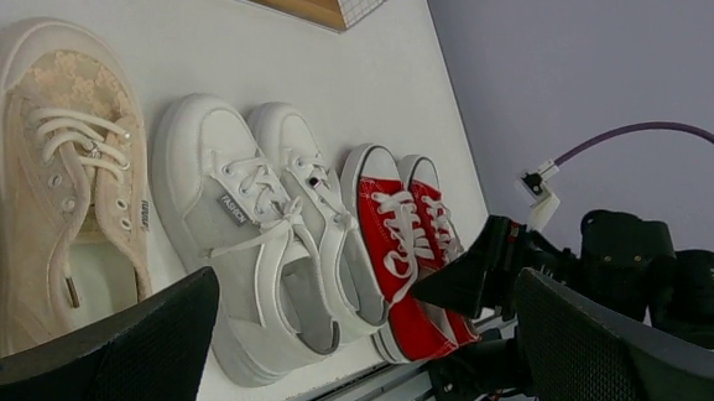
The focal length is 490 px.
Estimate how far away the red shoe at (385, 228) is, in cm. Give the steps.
Real size ≈ 24.4 cm
Endpoints: (363, 145), (420, 359)
Apparent size = √((420 - 363)² + (359 - 145)²) = 221 px
Depth = focal length × real size / apparent size = 490 × 24.4 / 221 = 54.1 cm
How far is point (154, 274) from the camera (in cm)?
35.8
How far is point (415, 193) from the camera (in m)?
0.582
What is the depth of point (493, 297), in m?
0.475
